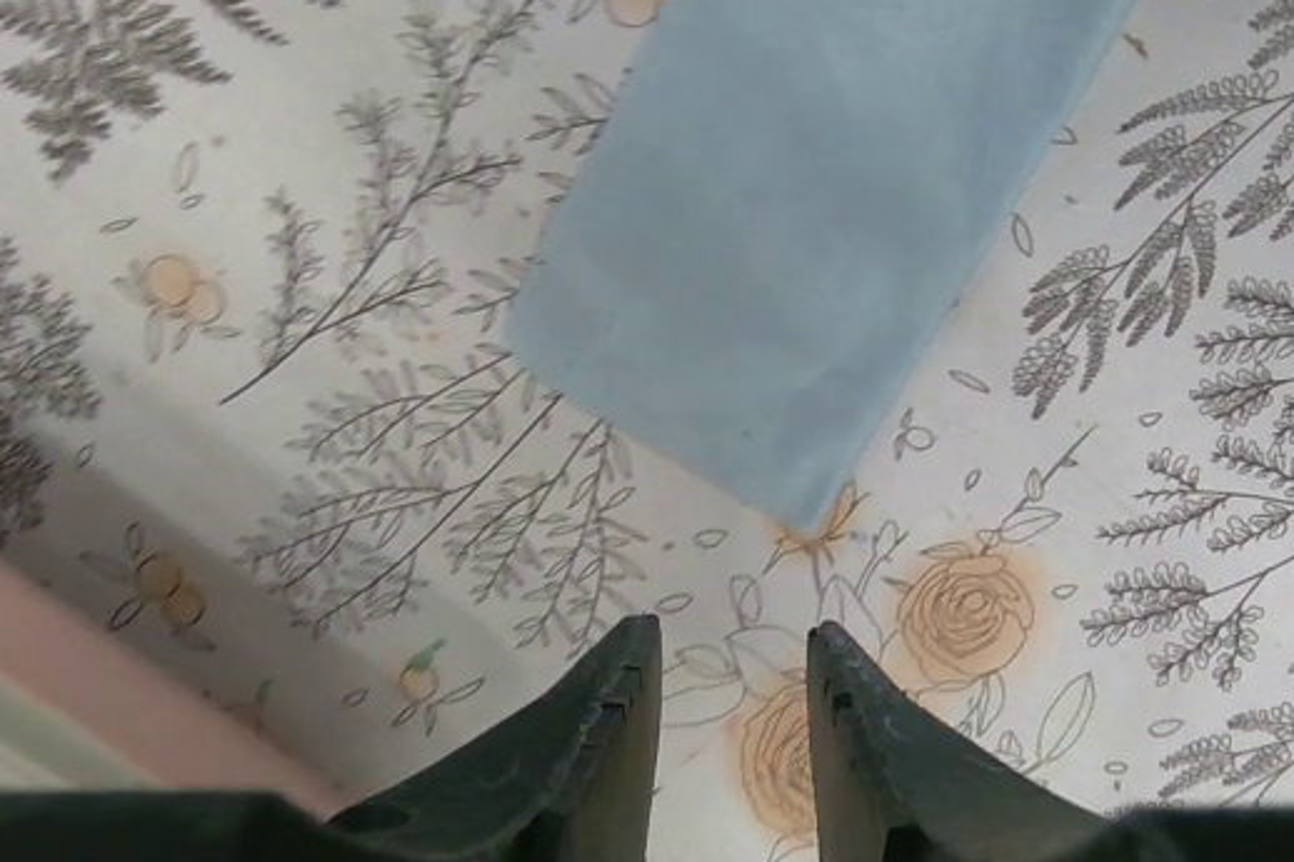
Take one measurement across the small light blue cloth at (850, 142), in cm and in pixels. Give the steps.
Real size ≈ 7.4 cm
Edge pixels: (655, 29), (999, 228)
Apparent size = √((999 − 655)² + (228 − 29)²) = 397 px
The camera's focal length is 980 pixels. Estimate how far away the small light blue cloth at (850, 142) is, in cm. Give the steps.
Distance from the camera = focal length × real size ÷ apparent size = 980 × 7.4 ÷ 397 = 18.3 cm
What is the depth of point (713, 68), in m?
0.180
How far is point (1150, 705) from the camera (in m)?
0.200
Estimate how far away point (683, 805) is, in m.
0.208
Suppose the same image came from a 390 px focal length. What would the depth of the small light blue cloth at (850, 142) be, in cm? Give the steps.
Distance from the camera = focal length × real size ÷ apparent size = 390 × 7.4 ÷ 397 = 7.3 cm
